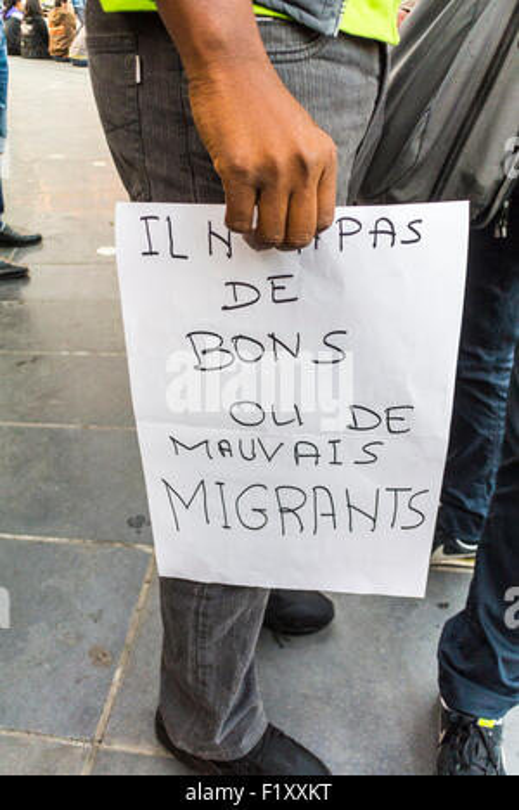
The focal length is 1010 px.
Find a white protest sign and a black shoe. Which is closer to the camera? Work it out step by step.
White protest sign: pixel (294, 393), depth ≈ 105.2 cm
Black shoe: pixel (256, 760), depth ≈ 127.0 cm
Compare the depths: 105.2 < 127.0
Answer: white protest sign
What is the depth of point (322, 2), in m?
0.920
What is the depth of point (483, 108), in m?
1.144
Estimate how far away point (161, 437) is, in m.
1.077
